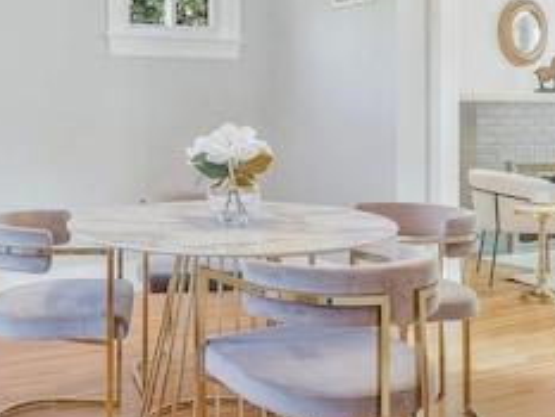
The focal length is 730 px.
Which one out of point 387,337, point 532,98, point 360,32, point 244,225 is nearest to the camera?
point 387,337

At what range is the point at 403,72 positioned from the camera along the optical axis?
4314 millimetres

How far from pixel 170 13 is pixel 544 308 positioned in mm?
2856

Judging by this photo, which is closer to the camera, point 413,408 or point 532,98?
point 413,408

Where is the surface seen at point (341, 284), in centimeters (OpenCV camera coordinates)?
(13, 16, 168)

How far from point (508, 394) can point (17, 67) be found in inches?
116

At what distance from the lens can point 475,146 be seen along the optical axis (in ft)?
20.7

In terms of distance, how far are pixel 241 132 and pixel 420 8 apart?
2.36 meters

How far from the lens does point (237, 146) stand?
2.36 m

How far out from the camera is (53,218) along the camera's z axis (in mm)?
2675

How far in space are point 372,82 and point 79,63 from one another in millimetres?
1744

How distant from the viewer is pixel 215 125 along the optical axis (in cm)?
483

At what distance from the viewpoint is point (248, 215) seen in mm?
2496

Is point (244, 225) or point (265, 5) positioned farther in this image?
point (265, 5)

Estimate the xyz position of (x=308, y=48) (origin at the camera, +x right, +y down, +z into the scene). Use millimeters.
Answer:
(182, -1051, 4847)

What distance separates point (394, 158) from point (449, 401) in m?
1.61

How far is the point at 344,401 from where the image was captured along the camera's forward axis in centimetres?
173

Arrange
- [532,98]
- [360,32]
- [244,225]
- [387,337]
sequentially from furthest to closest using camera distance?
[532,98]
[360,32]
[244,225]
[387,337]

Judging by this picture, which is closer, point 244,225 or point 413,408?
point 413,408

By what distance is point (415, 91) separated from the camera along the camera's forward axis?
14.4ft

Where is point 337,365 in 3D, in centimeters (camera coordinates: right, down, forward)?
(13, 38, 192)

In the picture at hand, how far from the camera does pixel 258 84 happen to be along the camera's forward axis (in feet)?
16.5

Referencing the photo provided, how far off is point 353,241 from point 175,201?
3.98 ft
